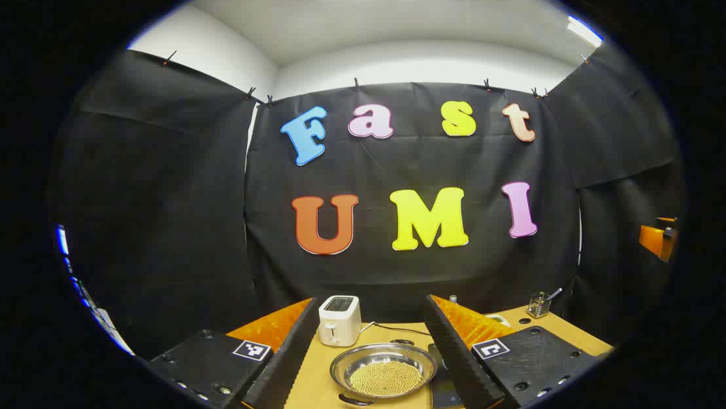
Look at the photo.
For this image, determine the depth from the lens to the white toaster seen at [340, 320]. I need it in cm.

53.9 cm

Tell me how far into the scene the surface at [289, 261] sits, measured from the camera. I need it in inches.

35.7 in

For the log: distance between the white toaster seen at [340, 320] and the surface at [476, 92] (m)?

1.441 m

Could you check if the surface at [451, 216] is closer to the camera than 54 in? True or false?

true

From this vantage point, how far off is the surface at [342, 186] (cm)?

94.8 cm

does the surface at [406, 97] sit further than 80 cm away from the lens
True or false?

true

